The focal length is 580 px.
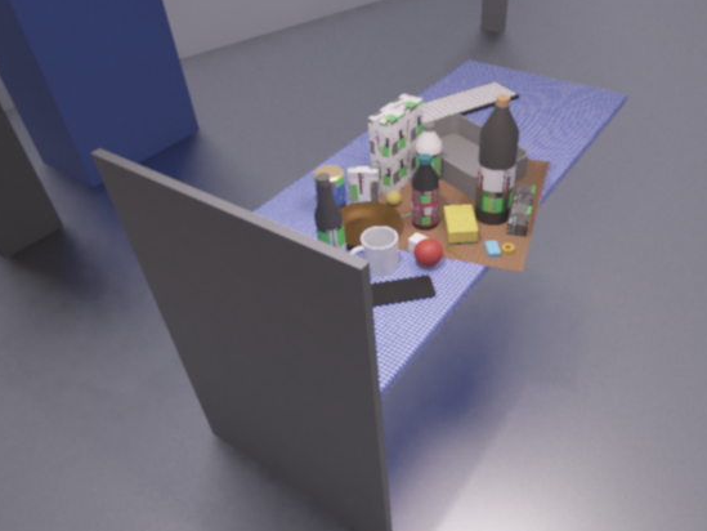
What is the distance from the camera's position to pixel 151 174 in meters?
1.062

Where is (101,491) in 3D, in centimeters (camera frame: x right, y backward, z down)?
(-67.9, -163.2, 61.3)

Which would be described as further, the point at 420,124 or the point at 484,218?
the point at 420,124

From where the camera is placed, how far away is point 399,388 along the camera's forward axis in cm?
179.5

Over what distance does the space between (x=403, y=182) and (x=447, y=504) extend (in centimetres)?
85.7

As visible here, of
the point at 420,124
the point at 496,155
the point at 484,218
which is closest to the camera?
the point at 496,155

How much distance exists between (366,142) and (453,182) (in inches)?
14.00

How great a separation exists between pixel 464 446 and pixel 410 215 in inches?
26.83

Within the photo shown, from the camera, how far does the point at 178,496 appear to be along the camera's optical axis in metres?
1.596

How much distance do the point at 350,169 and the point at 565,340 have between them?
0.955 metres

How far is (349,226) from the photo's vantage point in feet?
4.723

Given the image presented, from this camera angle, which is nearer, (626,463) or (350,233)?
(350,233)

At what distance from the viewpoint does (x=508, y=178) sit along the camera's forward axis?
1.319 m

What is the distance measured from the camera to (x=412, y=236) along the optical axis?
1345 millimetres

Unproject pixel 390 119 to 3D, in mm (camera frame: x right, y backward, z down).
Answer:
(92, -1408, -353)

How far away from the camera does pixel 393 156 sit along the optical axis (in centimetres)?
146.2

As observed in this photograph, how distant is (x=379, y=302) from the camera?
1224 mm
